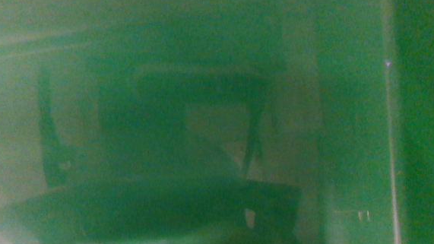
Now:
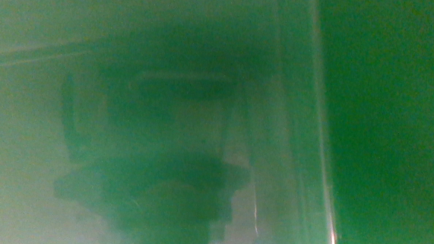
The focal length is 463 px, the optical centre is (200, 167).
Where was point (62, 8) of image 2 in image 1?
out of view
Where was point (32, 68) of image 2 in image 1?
[0, 4]
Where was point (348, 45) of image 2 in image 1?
out of view
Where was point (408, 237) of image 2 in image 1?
out of view
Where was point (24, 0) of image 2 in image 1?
out of view
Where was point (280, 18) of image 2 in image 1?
out of view
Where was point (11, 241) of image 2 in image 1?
out of view
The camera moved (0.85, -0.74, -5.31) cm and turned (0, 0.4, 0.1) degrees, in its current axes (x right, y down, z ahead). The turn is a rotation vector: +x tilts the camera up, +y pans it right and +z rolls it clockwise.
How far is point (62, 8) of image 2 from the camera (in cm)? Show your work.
Same point in image 1: out of view, so can't triangulate
Depth ≈ 18.8 cm
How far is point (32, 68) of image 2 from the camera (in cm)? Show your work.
Same point in image 1: (0, 4)
Lens distortion: small
With the camera's turn undone = (0, 4) rotated by (0, -0.4, -0.1) degrees = (-4, 4)
Parallax in y = 4 - 68 = -64 px
Pixels from centre = 4 - 167 = -163 px
Depth = (focal length × move down - pixels from centre × move ahead) / parallax = (463 × (-0.74) - (-163) × (-5.31)) / (-64) = (-342.62 - 865.53) / (-64) = -1208.15 / (-64) = 18.9 cm
